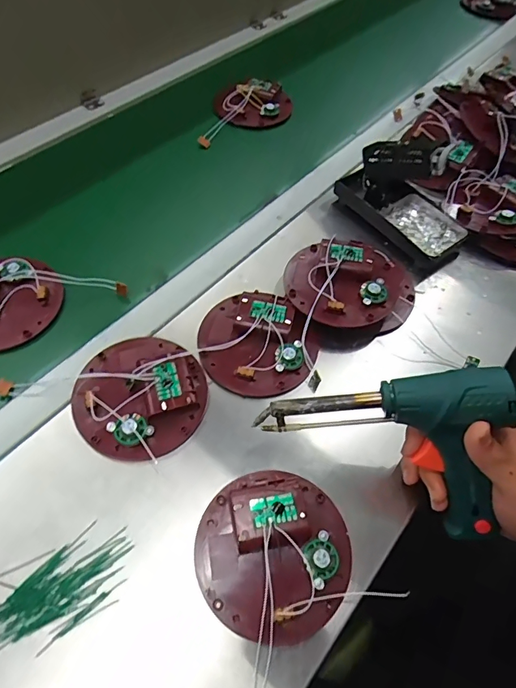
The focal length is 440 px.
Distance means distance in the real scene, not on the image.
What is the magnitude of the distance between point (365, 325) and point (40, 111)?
3.608 ft

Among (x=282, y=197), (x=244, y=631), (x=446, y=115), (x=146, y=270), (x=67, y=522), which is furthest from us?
(x=146, y=270)

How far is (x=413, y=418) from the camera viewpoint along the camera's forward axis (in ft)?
1.023

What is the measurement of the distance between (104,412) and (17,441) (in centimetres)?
8.1

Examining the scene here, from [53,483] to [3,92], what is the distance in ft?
3.655

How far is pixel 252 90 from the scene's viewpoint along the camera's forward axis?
68.4 cm

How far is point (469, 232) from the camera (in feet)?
1.751

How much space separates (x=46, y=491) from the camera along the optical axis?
37.0 centimetres

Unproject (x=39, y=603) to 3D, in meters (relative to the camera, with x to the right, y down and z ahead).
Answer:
(-0.163, 0.194, 0.325)

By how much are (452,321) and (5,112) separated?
1.205m

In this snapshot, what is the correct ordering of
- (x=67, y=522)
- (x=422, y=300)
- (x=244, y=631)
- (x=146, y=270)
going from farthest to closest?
1. (x=146, y=270)
2. (x=422, y=300)
3. (x=67, y=522)
4. (x=244, y=631)

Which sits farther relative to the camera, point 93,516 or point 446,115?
point 446,115

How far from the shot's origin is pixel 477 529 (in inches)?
13.47

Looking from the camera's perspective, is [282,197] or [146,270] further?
[146,270]

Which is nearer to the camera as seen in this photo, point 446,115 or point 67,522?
point 67,522

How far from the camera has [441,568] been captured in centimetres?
51.7

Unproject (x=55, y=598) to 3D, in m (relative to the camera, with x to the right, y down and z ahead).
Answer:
(-0.152, 0.192, 0.327)

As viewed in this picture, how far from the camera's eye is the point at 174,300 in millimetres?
503

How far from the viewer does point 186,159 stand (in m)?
0.811

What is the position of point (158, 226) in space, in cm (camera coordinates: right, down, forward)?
(-20.8, -24.6, 91.3)

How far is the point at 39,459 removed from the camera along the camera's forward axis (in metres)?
0.383

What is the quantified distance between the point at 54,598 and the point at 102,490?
0.082 meters

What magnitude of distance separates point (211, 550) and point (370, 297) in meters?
0.283
